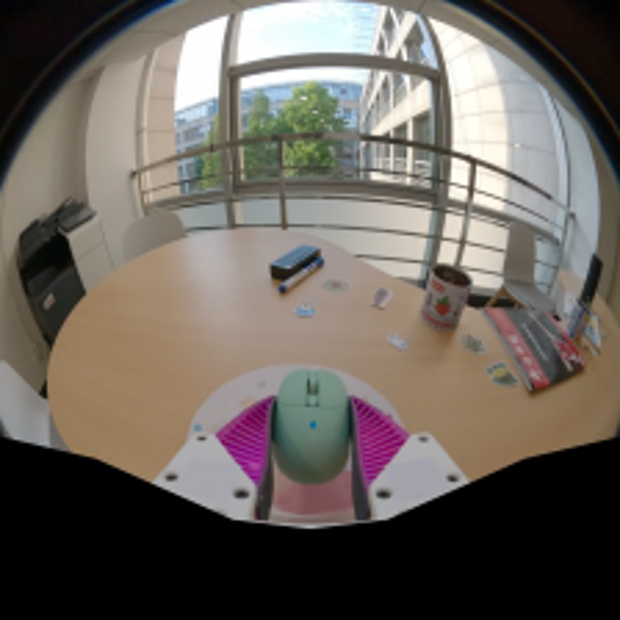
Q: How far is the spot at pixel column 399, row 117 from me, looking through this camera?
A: 44.7 inches
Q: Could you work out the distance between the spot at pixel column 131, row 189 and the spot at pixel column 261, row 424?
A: 90.6 inches
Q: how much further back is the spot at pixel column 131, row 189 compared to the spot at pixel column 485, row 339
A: 44.1 inches
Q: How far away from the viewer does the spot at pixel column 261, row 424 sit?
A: 4.4 inches
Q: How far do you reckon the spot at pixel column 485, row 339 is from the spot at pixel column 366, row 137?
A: 56.6 inches
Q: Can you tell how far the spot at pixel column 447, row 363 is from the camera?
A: 11.6 inches
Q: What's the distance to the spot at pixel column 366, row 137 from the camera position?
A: 47.6 inches
